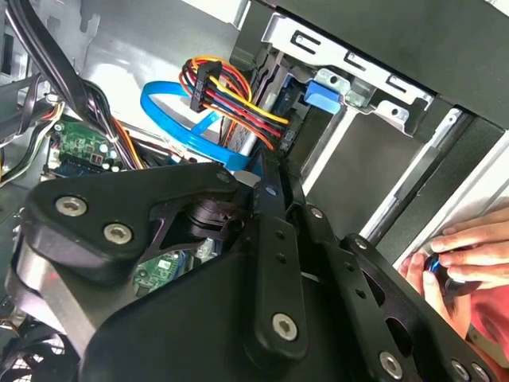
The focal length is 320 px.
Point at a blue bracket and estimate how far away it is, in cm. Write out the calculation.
Location: (322, 91)
Opposite edges: (306, 90), (340, 104)
Apparent size = √((340 - 306)² + (104 - 90)²) = 37 px
Physical size ≈ 1.7 cm
Distance = focal length × physical size / apparent size = 320 × 1.7 / 37 = 14.7 cm
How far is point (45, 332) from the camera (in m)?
0.343
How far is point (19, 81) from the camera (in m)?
0.211
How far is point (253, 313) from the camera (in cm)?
6.3
